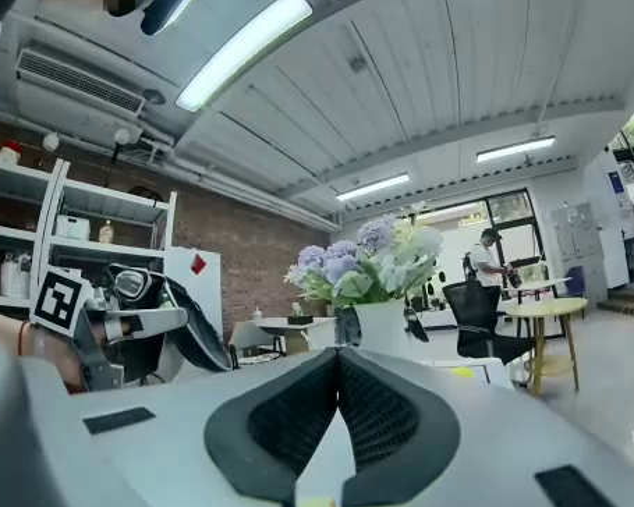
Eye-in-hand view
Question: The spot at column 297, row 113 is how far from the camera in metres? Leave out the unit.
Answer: 2.07

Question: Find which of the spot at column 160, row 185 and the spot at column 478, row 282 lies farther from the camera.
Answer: spot at column 160, row 185

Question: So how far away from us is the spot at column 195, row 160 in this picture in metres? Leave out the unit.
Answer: 2.68

